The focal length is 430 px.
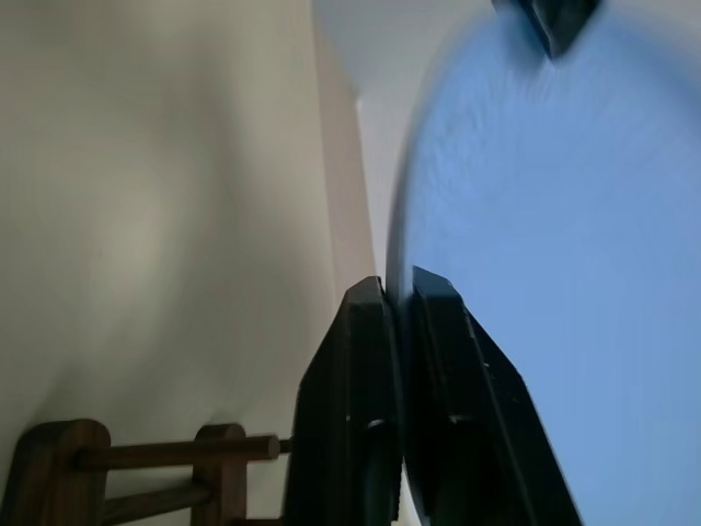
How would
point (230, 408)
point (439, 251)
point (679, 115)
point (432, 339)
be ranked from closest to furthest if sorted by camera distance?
1. point (432, 339)
2. point (439, 251)
3. point (679, 115)
4. point (230, 408)

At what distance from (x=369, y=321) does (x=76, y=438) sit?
137 mm

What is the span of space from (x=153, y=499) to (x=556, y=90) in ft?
0.733

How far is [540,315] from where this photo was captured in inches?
5.09

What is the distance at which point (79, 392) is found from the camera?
17.2 centimetres

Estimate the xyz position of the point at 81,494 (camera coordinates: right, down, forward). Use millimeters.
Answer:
(-91, 80, 148)

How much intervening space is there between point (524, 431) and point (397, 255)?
37mm

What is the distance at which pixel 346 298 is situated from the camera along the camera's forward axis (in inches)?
3.16

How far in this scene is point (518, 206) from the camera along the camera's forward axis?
13.3 centimetres

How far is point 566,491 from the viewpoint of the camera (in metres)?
0.055

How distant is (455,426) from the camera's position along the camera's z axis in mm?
60

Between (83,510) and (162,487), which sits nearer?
(83,510)

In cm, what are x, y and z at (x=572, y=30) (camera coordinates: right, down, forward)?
(6.6, -6.8, 12.5)

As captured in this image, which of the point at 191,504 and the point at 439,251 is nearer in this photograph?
the point at 439,251

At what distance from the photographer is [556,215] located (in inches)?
5.62

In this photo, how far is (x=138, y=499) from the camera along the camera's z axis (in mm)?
178

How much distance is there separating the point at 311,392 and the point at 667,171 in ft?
0.571

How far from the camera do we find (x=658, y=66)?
0.527 feet

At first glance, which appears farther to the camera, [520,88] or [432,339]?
[520,88]

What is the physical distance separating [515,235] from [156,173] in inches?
7.67

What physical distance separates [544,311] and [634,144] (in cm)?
8.1

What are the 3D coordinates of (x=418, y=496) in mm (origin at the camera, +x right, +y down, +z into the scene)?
(12, 37, 68)

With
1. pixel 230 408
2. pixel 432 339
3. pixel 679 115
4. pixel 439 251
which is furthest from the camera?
pixel 230 408
